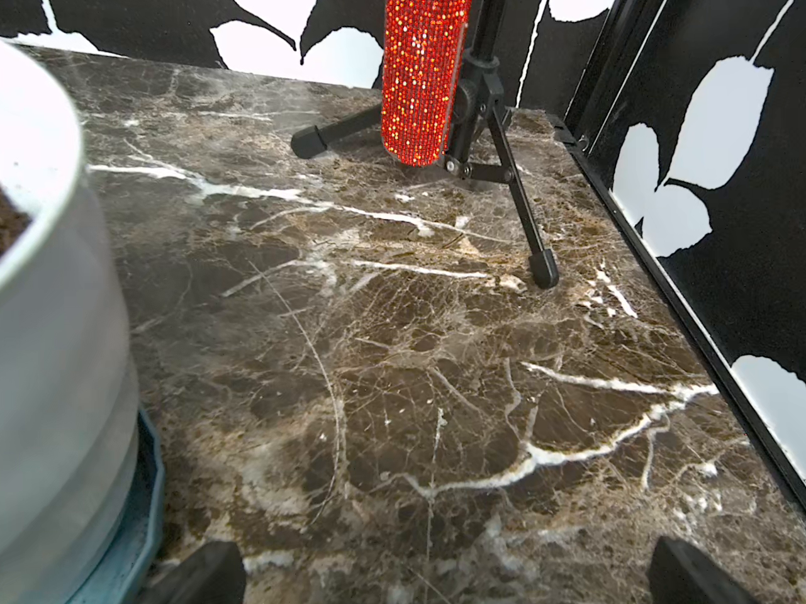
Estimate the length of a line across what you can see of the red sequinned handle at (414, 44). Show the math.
Real span: about 3.6 cm
Edges: (385, 44), (461, 46)
Span in pixels = sqrt((461 - 385)^2 + (46 - 44)^2) = 76 px
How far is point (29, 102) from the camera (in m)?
0.094
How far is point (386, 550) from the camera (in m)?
0.157
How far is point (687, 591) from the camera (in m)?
0.079
